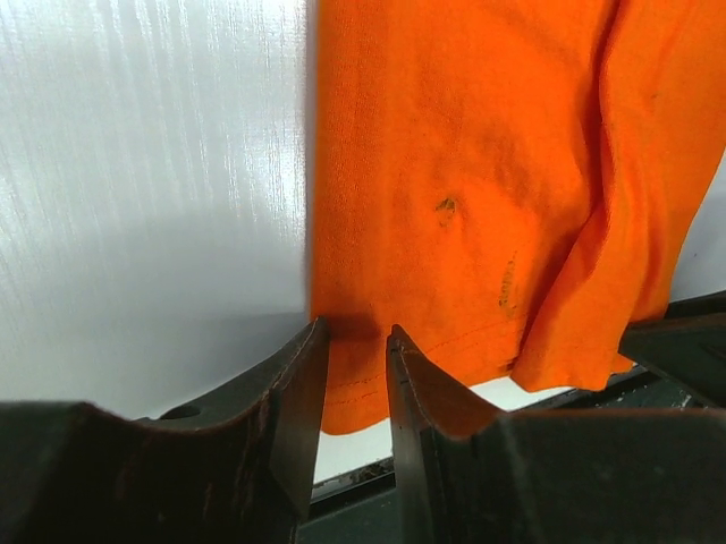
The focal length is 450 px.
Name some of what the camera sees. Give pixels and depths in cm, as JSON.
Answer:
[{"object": "orange hem", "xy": [453, 204], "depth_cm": 15.2}]

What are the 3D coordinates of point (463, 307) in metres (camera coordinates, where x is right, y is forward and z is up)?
(0.038, 0.174, -0.012)

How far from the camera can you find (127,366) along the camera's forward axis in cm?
12.7

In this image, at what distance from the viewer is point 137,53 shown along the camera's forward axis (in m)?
0.097

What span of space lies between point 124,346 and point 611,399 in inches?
10.66

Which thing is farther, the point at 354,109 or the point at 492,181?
the point at 492,181

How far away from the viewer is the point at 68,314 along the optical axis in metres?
0.114

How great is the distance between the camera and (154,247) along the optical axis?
0.381 feet

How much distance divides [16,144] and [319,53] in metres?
0.072

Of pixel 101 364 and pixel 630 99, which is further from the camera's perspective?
pixel 630 99

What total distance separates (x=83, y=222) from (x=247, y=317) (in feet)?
0.168

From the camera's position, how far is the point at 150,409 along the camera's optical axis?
0.136 metres

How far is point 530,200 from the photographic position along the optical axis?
16.5cm

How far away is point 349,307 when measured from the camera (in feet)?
0.491

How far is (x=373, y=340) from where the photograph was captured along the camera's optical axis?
16.0cm

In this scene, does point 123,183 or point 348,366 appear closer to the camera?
point 123,183

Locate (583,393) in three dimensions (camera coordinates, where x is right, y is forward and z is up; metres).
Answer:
(0.127, 0.258, -0.068)

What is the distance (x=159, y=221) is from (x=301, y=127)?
0.045 metres
